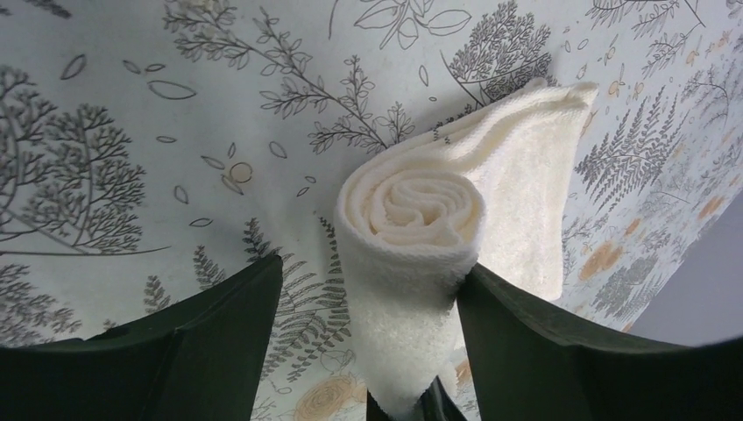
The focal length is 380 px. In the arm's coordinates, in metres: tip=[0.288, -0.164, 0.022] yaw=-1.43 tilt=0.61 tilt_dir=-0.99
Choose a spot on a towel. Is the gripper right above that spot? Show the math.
Towel: at (452, 201)
Going straight down, the gripper lands at: (366, 263)
Error right in the image: about 0.033 m
Error up in the image: about 0.023 m
Image right, in the arm's axes = (cos(yaw), sin(yaw)) = (cos(-1.43), sin(-1.43)) = (0.140, -0.990)
Image up, in the arm's axes = (-sin(yaw), cos(yaw)) = (0.990, 0.140)
Move = error right * image right + error up * image up = 0.033 * (0.140, -0.990) + 0.023 * (0.990, 0.140) = (0.027, -0.029) m
Goal = tip + move = (0.288, -0.164) + (0.027, -0.029) = (0.315, -0.193) m
Distance to move = sqrt(0.027^2 + (-0.029)^2) = 0.040 m
Lined up (within 0.02 m)? 0.040 >= 0.02, so no
